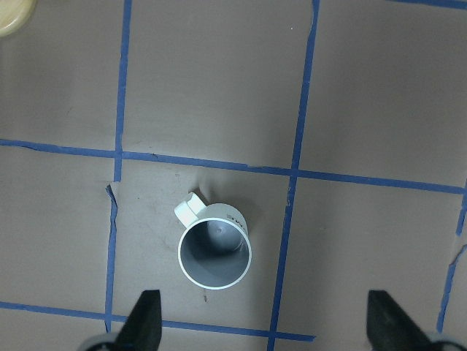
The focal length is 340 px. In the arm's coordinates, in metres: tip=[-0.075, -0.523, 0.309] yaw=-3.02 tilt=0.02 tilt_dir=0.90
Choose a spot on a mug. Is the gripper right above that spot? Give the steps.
Mug: pixel (214, 246)
Spot straight below the gripper: (247, 191)
Offset right in the picture: about -0.046 m
Offset up in the picture: about -0.078 m
Picture right, in the arm's axes = (cos(yaw), sin(yaw)) = (cos(-3.02), sin(-3.02)) = (-0.993, -0.121)
Picture up, in the arm's axes = (-sin(yaw), cos(yaw)) = (0.121, -0.993)
Move = offset right * picture right + offset up * picture up = -0.046 * (-0.993, -0.121) + (-0.078) * (0.121, -0.993) = (0.036, 0.083) m
New position = tip + move = (-0.075, -0.523) + (0.036, 0.083) = (-0.039, -0.440) m
Distance to move = sqrt(0.036^2 + 0.083^2) = 0.090 m
Lined up (within 0.02 m)? 0.090 >= 0.02, so no
